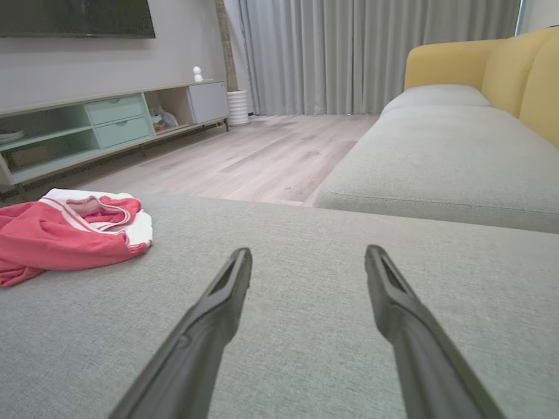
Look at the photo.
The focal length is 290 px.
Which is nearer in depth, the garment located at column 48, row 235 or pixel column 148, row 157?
garment located at column 48, row 235
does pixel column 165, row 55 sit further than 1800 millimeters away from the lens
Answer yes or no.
yes
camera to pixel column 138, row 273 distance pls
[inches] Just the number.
12.3
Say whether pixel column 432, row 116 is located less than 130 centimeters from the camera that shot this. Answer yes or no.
yes
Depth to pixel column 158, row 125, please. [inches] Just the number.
101.3
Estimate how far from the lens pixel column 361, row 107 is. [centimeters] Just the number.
343.9
